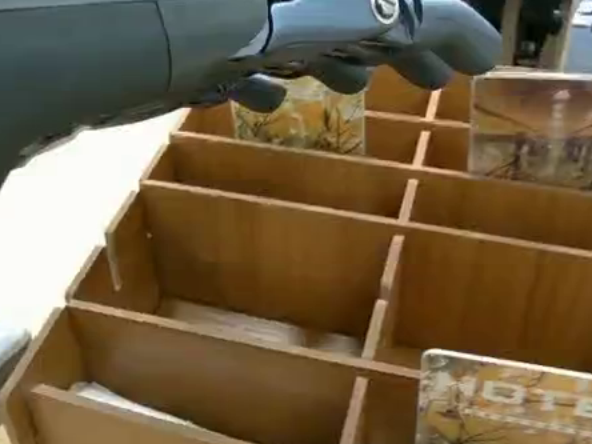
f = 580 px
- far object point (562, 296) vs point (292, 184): point (292, 184)
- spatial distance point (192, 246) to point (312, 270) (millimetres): 47
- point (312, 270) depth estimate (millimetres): 207
